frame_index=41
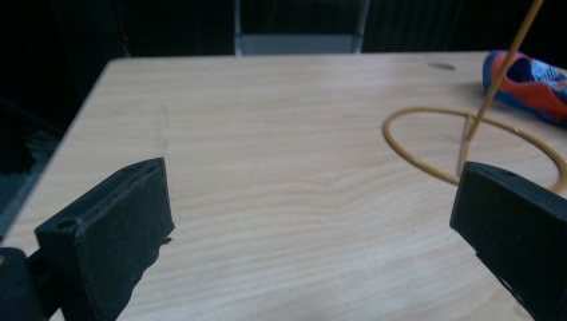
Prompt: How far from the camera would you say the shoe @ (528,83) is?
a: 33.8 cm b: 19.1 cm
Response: a

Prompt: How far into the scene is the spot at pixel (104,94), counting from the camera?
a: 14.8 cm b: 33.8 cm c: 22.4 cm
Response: b

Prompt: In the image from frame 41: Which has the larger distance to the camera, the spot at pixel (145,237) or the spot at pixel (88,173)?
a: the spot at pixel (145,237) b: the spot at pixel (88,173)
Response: b

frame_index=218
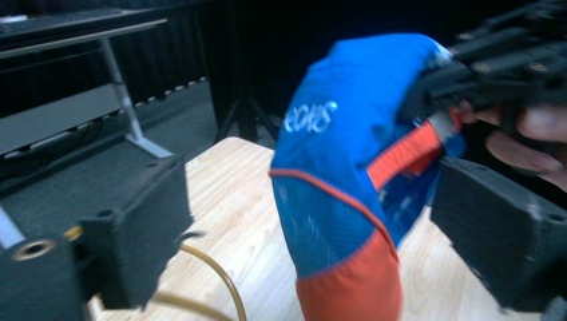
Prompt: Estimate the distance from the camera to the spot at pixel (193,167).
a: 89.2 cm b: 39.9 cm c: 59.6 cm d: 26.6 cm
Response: c

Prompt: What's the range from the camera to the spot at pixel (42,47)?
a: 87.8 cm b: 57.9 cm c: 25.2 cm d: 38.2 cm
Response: a

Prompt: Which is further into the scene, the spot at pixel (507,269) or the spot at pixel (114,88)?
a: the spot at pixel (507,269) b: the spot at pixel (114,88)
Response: b

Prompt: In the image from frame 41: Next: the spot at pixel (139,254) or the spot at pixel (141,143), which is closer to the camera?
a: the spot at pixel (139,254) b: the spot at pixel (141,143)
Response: a

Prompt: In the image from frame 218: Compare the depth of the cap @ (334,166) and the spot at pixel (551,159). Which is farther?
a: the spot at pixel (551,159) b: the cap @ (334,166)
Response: a

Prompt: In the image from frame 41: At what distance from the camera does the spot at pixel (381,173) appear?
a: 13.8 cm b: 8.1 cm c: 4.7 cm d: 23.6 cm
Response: d

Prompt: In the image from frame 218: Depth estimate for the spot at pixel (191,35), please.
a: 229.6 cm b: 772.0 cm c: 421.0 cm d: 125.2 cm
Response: a

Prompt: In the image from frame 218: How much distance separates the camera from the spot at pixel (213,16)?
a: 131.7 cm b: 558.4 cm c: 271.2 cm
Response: a

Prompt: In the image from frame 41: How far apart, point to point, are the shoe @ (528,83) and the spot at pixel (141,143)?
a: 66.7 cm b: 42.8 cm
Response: b

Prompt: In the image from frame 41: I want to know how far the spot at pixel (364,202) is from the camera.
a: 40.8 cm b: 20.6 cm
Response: b

